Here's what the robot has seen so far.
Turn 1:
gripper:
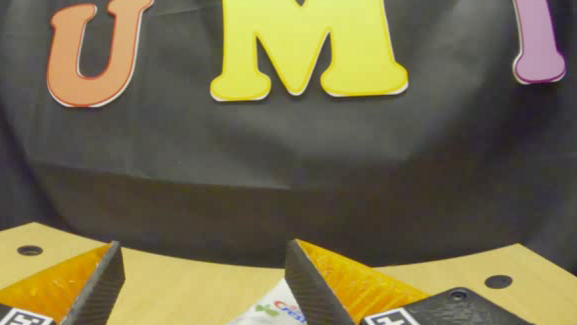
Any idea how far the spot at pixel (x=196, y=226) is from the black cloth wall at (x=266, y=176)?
I'd say 17.6 cm.
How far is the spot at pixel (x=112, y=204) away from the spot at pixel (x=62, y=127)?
Roughly 25.7 cm in a straight line.
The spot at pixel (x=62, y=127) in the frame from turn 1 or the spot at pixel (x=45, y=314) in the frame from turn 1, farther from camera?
My answer is the spot at pixel (x=62, y=127) in the frame from turn 1.
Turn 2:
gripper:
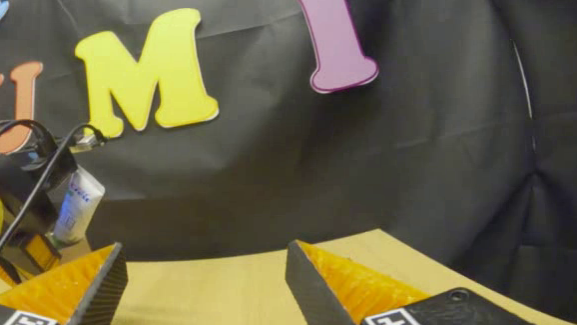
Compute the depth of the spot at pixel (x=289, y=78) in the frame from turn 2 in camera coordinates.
It's roughly 65.6 cm from the lens.
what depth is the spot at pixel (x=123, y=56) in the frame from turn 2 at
I'd estimate 69.4 cm.
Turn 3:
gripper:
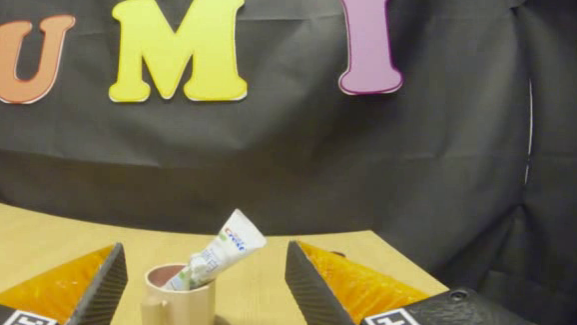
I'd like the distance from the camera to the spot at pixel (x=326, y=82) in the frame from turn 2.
About 64.6 cm.
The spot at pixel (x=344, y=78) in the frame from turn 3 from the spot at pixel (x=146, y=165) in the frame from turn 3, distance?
Close to 51.5 cm.
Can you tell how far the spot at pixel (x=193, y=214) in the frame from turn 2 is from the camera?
Approximately 70.4 cm.
